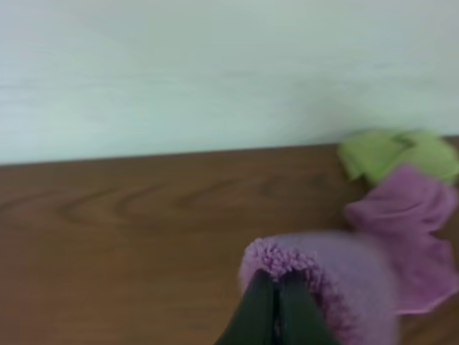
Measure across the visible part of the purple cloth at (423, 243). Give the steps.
Physical span ~ 17.9 cm
Opposite edges: (387, 179), (452, 294)
Span in the image = sqrt((452 - 387)**2 + (294 - 179)**2) = 132 px
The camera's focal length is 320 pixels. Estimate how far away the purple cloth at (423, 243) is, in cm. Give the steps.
Distance = focal length * physical span / span in the image = 320 * 17.9 / 132 = 43.4 cm
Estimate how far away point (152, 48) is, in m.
0.446
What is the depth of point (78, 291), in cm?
45.5
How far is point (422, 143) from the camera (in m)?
0.517
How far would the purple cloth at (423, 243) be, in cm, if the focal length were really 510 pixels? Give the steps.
Distance = focal length * physical span / span in the image = 510 * 17.9 / 132 = 69.2 cm
